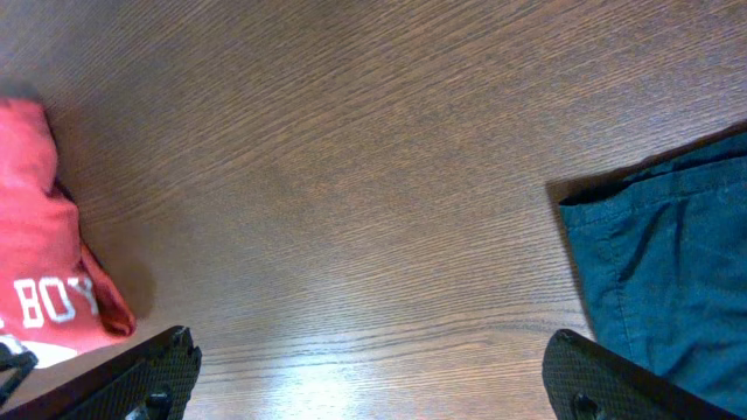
[request] State the distance between the gripper fingertips and the red garment seen at 65,315. Answer in cm. Just the number.
[reply] 37.9
[request] Please report the left/right offset of the navy garment seen at 657,225 from the gripper. Answer in cm. Just the number. Use signs: + is right.
[reply] 14.9
[request] I'd like the distance from the camera to the navy garment seen at 657,225. Answer in cm. Just the number.
[reply] 19.5
